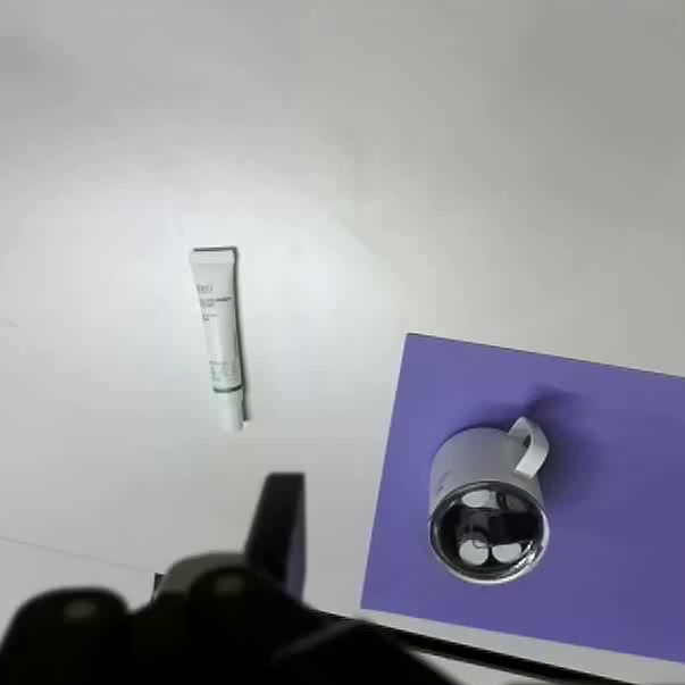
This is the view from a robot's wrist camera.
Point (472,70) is 0 millimeters above the table.
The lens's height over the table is 615 millimeters.
